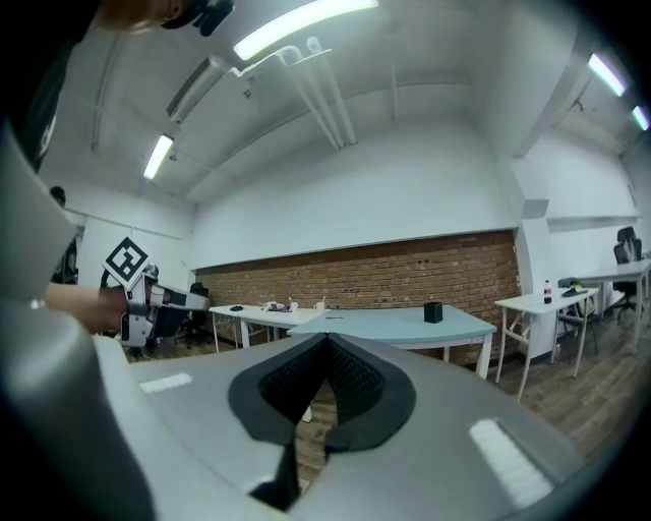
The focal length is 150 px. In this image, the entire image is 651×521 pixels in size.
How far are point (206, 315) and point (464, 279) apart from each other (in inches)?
161.12

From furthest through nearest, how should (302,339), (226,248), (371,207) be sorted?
1. (226,248)
2. (371,207)
3. (302,339)

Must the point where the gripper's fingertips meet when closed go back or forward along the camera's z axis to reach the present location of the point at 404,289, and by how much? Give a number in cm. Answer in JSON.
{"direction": "forward", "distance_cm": 126.7}

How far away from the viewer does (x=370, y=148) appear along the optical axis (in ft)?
4.991

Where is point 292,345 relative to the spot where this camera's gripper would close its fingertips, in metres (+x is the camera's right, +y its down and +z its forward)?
(-0.015, -0.001, -0.021)

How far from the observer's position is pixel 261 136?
1.672 m

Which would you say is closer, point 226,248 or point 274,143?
point 274,143

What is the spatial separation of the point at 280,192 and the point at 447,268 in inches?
84.43

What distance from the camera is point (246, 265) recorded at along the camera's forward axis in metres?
2.221

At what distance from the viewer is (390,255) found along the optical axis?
146.4 centimetres

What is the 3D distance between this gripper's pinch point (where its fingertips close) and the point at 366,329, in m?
0.868

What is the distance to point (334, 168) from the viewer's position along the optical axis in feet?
5.478

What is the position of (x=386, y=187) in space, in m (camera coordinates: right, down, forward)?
(0.585, -0.727, 1.417)

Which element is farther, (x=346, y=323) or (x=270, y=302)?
(x=270, y=302)

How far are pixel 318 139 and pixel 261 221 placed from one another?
1393 millimetres

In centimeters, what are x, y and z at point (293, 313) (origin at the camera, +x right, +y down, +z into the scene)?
(-33.7, 53.0, 144.3)

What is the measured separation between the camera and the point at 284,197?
74.93 inches

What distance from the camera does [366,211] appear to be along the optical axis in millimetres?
1470

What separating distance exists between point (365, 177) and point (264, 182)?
1510 millimetres

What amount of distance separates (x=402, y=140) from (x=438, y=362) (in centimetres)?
207.6

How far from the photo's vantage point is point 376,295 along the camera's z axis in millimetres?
1465

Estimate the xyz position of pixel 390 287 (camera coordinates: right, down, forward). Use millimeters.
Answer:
(604, 269, 1427)

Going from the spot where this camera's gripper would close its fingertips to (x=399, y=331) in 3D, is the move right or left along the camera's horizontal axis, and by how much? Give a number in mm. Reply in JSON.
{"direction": "right", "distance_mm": 399}

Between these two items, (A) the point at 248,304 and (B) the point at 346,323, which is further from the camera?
(A) the point at 248,304

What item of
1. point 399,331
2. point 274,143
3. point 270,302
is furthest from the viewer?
point 274,143

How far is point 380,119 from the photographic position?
1.478 metres

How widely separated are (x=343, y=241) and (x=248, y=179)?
2064mm
